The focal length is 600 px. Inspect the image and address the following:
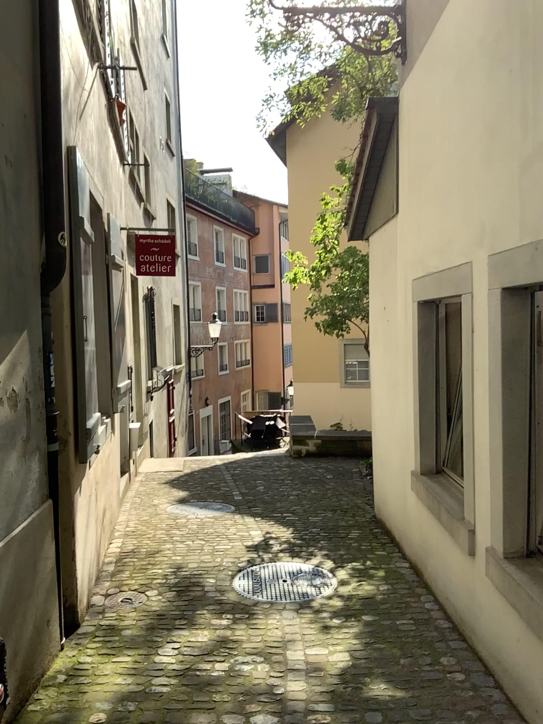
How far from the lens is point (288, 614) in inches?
140

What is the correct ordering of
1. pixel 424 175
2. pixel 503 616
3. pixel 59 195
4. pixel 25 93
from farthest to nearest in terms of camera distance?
pixel 424 175 → pixel 59 195 → pixel 25 93 → pixel 503 616

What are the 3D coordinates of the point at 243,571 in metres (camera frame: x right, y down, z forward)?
(-0.21, 1.52, 4.33)

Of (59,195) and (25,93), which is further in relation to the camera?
(59,195)

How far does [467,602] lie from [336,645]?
70 cm

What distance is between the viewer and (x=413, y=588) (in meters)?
3.92

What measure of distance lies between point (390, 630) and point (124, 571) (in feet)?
6.74

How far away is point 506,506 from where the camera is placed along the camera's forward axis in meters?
2.58

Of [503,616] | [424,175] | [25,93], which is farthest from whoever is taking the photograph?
[424,175]

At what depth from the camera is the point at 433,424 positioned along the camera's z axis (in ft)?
13.8

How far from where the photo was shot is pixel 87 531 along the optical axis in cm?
392

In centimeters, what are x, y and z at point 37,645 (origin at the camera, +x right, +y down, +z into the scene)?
(-110, 133, 281)

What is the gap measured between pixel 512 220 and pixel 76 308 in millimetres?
2315

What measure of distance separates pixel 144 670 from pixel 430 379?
254 centimetres

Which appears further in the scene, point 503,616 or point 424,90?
point 424,90

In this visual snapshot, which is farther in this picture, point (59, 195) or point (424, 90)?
point (424, 90)

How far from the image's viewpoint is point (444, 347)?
411 cm

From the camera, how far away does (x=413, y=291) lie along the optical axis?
4.03m

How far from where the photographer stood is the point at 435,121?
349 centimetres

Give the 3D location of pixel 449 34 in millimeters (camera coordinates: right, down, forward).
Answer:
(931, -1714, 3174)

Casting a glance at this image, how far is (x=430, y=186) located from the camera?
11.9ft

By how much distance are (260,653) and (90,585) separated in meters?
1.52

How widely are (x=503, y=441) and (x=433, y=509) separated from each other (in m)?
1.28
